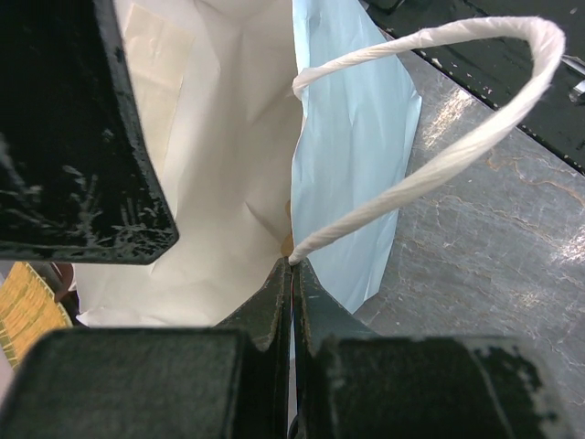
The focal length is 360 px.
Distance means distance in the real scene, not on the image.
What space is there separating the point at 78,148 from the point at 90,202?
12 mm

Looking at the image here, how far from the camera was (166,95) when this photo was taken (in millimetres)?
238

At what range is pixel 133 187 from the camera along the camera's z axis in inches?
3.25

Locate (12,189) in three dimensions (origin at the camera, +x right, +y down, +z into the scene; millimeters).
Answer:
(-49, -5, 60)

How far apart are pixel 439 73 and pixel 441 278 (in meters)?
0.21

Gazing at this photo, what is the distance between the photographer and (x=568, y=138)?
0.32 metres

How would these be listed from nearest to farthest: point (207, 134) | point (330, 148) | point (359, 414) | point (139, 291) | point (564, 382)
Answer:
point (359, 414), point (330, 148), point (139, 291), point (207, 134), point (564, 382)

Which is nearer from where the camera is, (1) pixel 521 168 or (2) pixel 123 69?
(2) pixel 123 69

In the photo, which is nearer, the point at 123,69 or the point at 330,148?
the point at 123,69

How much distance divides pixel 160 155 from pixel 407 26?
0.953 feet

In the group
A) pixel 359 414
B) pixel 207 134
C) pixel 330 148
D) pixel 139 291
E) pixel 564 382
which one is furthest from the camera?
pixel 564 382

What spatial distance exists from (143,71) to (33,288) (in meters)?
0.55

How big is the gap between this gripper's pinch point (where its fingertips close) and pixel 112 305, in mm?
138

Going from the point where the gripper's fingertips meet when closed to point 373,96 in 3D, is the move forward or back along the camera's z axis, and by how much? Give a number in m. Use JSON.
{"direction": "forward", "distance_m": 0.061}

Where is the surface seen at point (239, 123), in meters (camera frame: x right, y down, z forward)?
(-0.053, -0.087, 0.323)

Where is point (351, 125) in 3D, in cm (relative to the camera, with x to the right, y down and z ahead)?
(2.7, -4.9, 18.3)

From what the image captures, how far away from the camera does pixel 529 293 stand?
0.33 meters

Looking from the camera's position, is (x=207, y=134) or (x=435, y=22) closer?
(x=207, y=134)

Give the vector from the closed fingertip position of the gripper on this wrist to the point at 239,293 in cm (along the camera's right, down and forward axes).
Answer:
(-4.9, 4.4, 16.4)

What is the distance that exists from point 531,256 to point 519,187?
0.07m

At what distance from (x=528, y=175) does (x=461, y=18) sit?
167 mm

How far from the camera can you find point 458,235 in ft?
1.17

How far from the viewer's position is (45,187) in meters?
0.07

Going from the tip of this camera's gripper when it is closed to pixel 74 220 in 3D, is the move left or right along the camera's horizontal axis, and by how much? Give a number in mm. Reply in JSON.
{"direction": "left", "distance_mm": 44}

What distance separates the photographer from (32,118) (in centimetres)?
6.1

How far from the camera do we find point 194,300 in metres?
0.28

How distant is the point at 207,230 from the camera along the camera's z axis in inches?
12.49
